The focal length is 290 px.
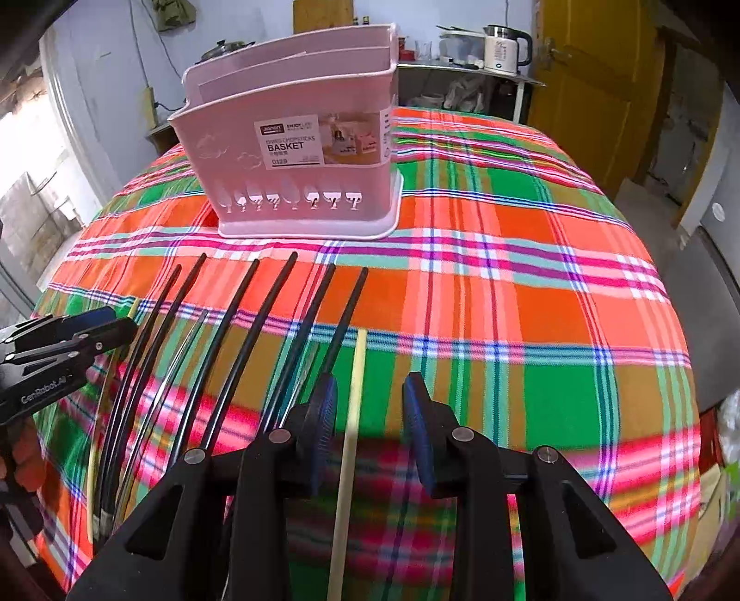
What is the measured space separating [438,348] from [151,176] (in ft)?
1.597

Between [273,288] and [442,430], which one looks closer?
[442,430]

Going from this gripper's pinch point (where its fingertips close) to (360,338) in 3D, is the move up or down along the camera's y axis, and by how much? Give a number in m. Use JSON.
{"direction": "up", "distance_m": 0.022}

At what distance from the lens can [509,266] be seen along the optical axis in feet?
0.528

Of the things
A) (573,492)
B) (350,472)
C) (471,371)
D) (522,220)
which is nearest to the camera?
(573,492)

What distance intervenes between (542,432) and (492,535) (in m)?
0.083

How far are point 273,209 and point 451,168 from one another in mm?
160

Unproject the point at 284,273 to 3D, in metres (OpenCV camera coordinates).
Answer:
(-0.052, -0.023, 0.171)

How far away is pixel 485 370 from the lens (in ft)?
0.415

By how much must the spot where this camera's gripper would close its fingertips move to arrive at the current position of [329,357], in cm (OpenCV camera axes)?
(-2.0, -1.3, 1.0)

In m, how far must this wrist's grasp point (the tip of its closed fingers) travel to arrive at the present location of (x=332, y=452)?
0.035

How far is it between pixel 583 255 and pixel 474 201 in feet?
0.315

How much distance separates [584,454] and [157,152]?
1742mm

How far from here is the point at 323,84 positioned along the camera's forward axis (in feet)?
0.346

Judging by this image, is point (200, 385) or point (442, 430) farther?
point (200, 385)

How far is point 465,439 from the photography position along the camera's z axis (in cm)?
7.4

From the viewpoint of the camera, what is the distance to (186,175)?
0.923 ft

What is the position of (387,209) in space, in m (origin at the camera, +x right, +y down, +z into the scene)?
(0.013, -0.068, 0.183)

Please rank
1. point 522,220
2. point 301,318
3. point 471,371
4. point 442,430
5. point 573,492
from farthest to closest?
point 522,220, point 301,318, point 471,371, point 442,430, point 573,492

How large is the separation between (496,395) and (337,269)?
0.114 metres

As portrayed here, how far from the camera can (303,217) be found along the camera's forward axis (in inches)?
7.40

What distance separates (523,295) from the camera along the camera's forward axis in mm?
148

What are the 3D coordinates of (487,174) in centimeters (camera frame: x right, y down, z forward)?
(10.8, -12.2, 22.0)

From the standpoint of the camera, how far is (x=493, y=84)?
1.036 metres

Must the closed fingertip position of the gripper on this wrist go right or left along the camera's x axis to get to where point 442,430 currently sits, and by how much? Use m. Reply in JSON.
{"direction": "right", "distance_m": 0.022}

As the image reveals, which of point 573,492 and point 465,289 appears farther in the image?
point 465,289

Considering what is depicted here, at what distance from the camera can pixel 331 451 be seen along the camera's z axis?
0.370 feet
